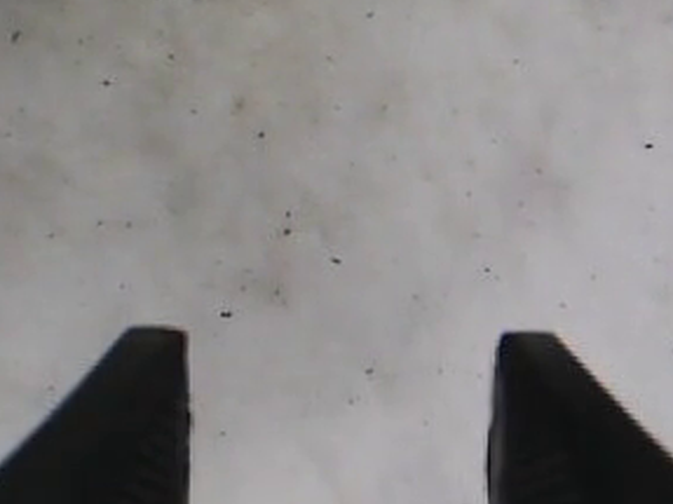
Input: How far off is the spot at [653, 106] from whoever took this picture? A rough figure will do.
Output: Approx. 10 inches.
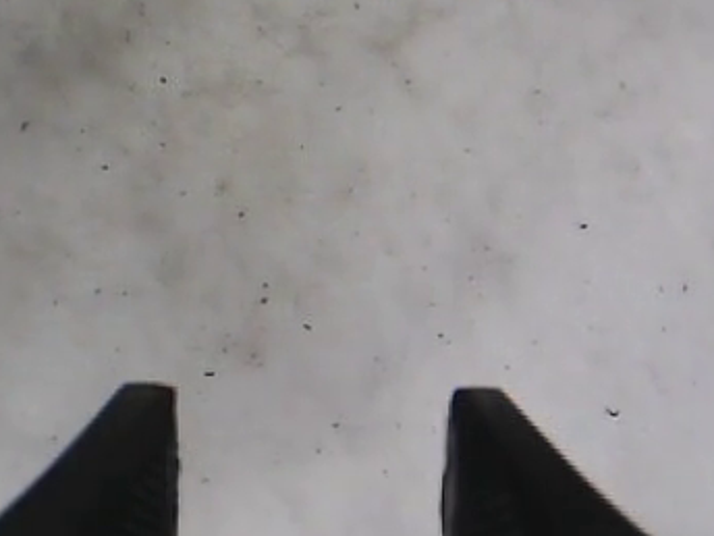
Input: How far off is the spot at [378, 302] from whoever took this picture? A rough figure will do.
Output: Approx. 9 inches.
